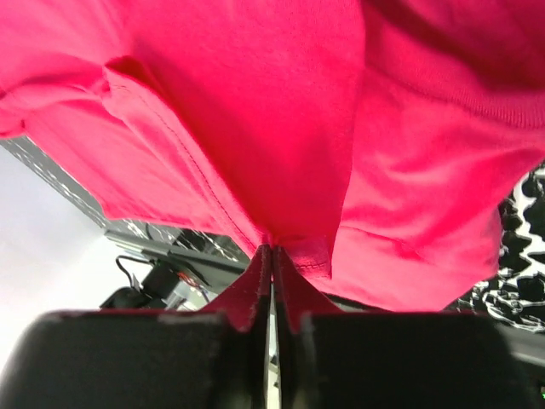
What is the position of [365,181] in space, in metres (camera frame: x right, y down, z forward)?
(0.052, -0.015, 0.193)

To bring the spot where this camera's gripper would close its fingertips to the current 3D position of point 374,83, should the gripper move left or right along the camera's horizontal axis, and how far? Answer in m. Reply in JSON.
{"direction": "right", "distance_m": 0.043}

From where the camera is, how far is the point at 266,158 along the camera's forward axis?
16.8 centimetres

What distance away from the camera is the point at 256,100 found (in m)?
0.162

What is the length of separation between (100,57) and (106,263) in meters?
0.799

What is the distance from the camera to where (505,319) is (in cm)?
23.4

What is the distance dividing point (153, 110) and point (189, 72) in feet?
0.103

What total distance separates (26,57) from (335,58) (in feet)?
0.966

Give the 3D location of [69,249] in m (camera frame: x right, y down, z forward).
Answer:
(-0.519, 0.103, 0.830)

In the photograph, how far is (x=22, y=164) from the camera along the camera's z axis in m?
0.739

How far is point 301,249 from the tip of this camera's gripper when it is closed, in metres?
0.014

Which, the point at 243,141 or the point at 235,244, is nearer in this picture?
the point at 243,141

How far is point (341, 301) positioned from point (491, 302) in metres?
0.161

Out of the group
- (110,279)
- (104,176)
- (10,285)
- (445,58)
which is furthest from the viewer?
(110,279)

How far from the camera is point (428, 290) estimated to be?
0.811 feet

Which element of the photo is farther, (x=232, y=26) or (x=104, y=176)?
(x=104, y=176)

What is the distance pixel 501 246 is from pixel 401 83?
0.115 m

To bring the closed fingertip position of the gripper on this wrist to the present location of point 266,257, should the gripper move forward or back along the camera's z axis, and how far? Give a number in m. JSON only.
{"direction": "back", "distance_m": 0.019}

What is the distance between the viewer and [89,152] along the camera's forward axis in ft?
1.358

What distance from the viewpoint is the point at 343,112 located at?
5.91 inches

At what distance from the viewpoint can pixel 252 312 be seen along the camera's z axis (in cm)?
7.8

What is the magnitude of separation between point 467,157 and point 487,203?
2.3cm

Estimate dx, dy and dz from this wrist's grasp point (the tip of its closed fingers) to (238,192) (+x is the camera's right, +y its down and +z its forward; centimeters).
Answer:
(-1.7, -2.7, 2.0)

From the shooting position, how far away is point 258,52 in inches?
5.83

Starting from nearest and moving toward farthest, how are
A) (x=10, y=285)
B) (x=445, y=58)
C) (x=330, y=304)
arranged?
1. (x=330, y=304)
2. (x=445, y=58)
3. (x=10, y=285)

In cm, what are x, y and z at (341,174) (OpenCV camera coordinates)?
(3.2, -1.7, 16.4)

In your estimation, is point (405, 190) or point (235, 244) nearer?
point (405, 190)
